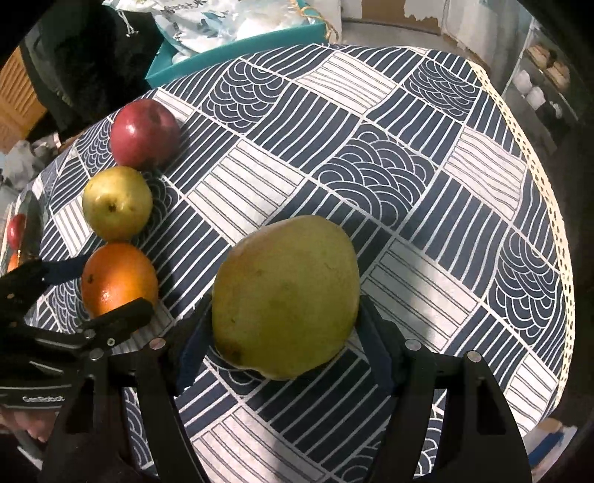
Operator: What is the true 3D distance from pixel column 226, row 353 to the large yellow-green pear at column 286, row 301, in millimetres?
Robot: roughly 37 millimetres
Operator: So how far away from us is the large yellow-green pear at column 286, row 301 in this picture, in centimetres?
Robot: 8.4 centimetres or so.
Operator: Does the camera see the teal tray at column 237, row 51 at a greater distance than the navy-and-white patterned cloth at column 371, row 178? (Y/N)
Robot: Y
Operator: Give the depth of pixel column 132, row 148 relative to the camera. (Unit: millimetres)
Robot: 141 millimetres or so.
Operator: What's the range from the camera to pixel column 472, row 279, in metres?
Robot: I'd estimate 0.110 metres.
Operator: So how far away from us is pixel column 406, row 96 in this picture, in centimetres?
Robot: About 16.2 centimetres.
